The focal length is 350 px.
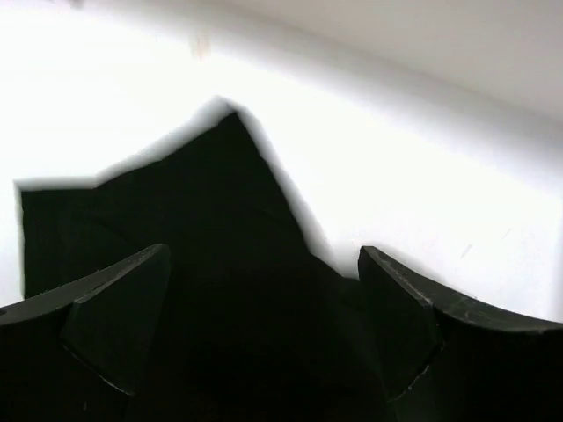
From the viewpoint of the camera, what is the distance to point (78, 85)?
39.7 cm

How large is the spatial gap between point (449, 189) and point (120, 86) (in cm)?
45.5

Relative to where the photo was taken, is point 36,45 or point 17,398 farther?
point 36,45

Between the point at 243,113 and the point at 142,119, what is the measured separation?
0.121 m

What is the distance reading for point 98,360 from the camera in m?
0.092

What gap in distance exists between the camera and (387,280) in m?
0.112

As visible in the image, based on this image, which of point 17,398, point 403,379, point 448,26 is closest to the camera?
point 17,398

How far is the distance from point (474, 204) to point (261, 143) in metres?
0.324

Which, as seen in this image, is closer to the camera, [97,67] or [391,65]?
[97,67]

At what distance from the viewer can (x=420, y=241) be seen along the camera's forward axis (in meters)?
0.485

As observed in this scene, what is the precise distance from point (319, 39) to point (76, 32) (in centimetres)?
29.4

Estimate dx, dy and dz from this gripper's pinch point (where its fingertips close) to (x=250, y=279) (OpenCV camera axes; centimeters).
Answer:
(-2.5, 6.3, 27.4)

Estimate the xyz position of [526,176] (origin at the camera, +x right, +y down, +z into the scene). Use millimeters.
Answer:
(381, -58, 517)

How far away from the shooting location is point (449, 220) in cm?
49.3

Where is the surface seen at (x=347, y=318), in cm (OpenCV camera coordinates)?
(9.3, 13.3, 43.8)

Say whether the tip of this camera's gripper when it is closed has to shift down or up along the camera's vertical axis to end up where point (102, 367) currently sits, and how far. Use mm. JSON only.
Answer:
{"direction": "down", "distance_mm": 26}

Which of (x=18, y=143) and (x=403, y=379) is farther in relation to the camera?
(x=18, y=143)

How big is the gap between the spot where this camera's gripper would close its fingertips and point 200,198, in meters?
0.286

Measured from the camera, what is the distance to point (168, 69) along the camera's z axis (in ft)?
1.363

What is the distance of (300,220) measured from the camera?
0.449 m

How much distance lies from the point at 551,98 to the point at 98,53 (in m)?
0.589

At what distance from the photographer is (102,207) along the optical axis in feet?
1.318

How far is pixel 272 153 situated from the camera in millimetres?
441

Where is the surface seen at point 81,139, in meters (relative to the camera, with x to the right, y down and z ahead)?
(-0.225, -0.087, 0.398)

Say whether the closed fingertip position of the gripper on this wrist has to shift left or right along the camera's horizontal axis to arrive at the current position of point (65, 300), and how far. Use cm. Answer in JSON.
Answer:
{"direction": "left", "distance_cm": 4.8}

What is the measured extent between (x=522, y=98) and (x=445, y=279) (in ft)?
0.911

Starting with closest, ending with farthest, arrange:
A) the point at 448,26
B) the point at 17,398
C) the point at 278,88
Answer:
the point at 17,398 → the point at 448,26 → the point at 278,88
